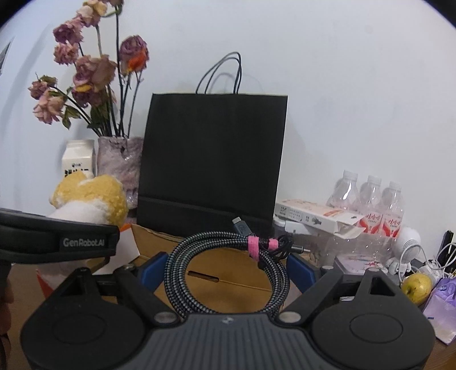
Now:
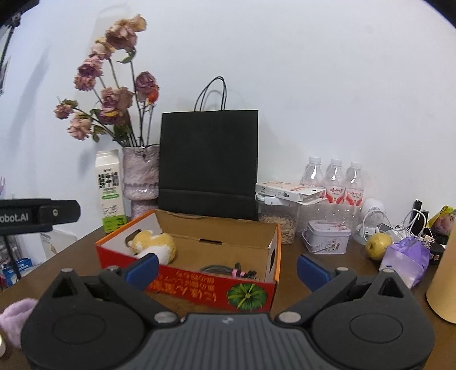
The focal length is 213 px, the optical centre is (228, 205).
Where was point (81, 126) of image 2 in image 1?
[48, 105]
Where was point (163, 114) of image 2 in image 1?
[153, 96]
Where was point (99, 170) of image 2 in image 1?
[66, 164]
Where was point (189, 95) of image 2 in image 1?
[193, 80]
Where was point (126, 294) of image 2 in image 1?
on the gripper
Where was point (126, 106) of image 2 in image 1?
[105, 80]
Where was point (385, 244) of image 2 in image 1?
[426, 288]
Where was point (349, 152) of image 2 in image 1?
[388, 168]
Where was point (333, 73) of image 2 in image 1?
[373, 70]
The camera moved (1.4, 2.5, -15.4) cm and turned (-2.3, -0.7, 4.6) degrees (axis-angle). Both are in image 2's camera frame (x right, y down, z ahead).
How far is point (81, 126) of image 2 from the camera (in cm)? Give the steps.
Match in image 1: (48, 105)
Lens distortion: too large to triangulate
Depth ≈ 40.8 cm
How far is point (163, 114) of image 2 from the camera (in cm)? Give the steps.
Match in image 1: (153, 96)
Lens distortion: too large to triangulate
Depth ≈ 48.7 cm
